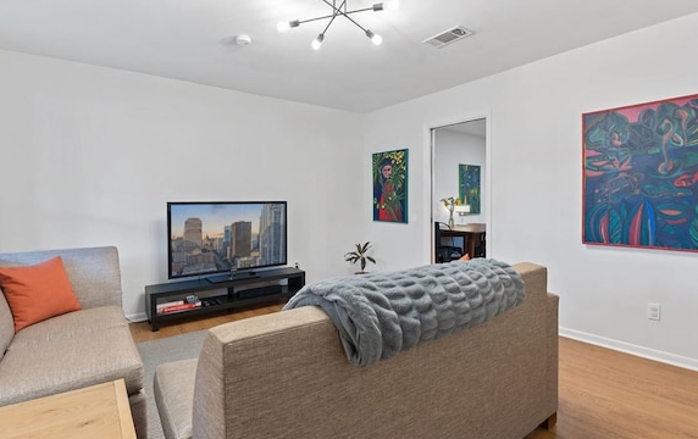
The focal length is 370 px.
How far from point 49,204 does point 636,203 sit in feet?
15.7

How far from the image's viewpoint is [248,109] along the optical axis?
14.1ft

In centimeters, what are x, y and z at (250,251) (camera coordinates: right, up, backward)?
(-109, -36, -408)

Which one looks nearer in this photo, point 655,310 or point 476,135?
point 655,310

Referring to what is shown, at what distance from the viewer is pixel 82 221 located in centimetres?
336

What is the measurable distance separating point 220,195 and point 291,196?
2.96ft

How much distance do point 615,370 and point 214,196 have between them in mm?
3849

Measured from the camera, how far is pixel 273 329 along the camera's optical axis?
38.5 inches

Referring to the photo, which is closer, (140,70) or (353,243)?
(140,70)

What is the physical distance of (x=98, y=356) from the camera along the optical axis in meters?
1.69

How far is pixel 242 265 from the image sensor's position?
13.2 feet

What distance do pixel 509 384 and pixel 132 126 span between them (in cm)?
378

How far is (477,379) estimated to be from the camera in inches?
58.8

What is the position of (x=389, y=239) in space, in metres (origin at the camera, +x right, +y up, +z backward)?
(0.54, -0.27, -5.05)

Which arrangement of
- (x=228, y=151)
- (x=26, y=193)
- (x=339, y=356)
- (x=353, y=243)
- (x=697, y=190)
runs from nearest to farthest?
(x=339, y=356)
(x=697, y=190)
(x=26, y=193)
(x=228, y=151)
(x=353, y=243)

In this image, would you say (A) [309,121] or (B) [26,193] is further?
(A) [309,121]

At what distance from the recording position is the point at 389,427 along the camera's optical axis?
1.21m

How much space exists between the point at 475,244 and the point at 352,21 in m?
3.41

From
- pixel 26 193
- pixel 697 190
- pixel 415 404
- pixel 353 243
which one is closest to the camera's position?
pixel 415 404

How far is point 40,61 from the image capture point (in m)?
3.16

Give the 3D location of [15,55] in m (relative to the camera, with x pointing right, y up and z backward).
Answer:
(-2.81, 1.38, -3.05)

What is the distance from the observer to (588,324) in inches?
125

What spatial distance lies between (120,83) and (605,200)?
438cm
